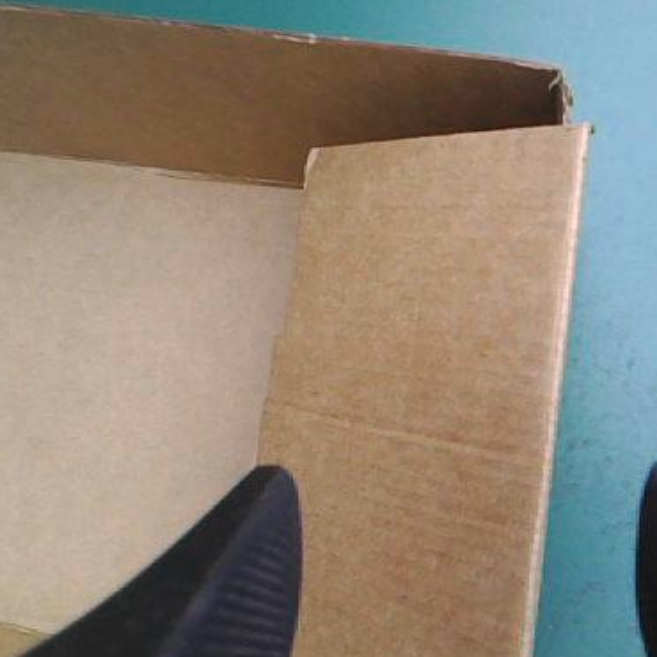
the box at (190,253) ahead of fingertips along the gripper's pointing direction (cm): 22.9
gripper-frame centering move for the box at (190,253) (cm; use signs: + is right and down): (-10.5, 3.4)
